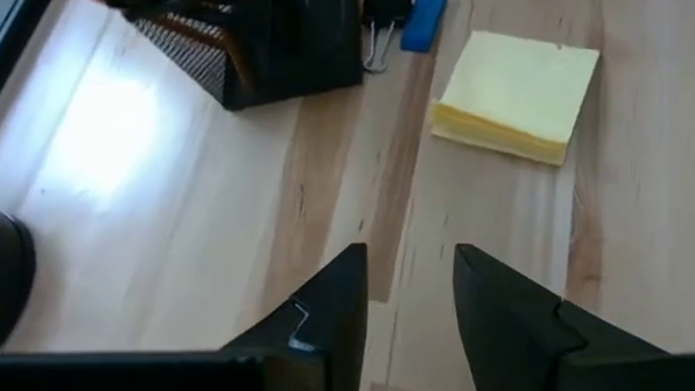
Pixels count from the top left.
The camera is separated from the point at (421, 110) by 27.4 centimetres.
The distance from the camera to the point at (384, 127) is 27.9 centimetres.
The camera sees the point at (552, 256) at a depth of 21.9 centimetres.
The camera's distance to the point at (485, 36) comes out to 27.5 centimetres.
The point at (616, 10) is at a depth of 25.3 centimetres.
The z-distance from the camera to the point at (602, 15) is 25.5 centimetres.
